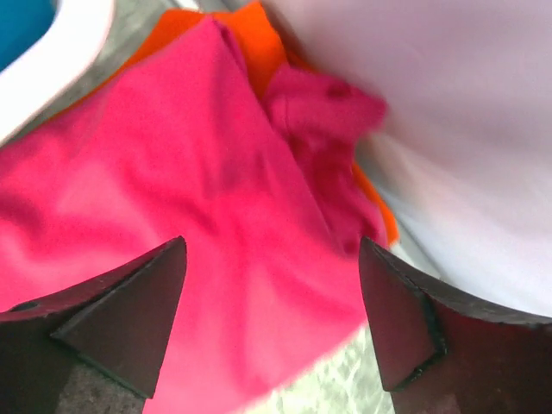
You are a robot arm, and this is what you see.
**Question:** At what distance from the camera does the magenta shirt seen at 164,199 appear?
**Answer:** around 181 millimeters

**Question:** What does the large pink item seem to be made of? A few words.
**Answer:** Soft, thin fabric

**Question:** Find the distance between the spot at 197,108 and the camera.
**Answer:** around 175 millimeters

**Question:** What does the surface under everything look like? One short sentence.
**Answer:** It is pale grey with a mottled, speckled look.

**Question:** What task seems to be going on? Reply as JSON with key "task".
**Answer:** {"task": "handling or picking up cloth items"}

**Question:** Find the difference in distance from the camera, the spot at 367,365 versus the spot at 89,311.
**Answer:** around 235 millimeters

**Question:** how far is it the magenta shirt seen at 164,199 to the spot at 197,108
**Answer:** around 51 millimeters

